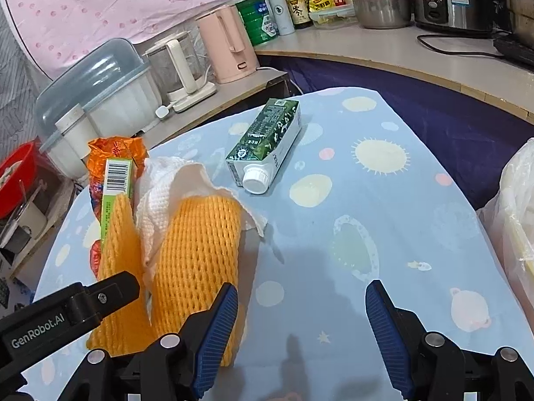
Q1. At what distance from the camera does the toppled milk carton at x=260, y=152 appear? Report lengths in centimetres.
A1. 27.6 cm

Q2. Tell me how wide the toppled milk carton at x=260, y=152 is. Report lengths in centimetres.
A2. 5.5 cm

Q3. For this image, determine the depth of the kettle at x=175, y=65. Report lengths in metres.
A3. 0.585 m

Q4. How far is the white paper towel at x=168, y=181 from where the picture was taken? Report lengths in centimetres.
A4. 19.0 cm

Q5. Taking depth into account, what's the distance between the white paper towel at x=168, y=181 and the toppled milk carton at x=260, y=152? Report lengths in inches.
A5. 4.5 in

